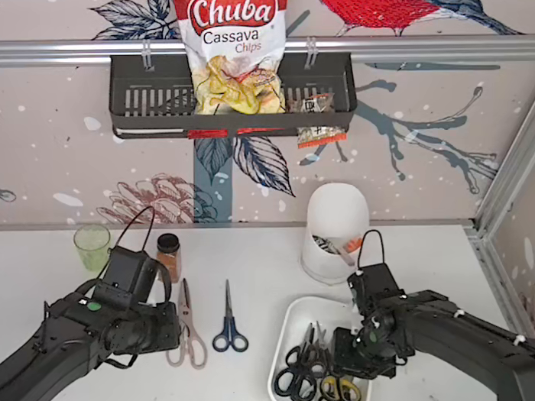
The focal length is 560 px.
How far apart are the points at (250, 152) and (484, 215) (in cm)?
55.0
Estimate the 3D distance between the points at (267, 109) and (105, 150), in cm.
39.4
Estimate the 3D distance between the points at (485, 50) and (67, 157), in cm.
80.0
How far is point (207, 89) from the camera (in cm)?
89.4
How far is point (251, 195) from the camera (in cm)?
123.3
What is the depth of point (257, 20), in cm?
83.3
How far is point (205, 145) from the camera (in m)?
1.154
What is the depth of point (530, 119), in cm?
106.1
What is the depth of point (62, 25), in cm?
94.4
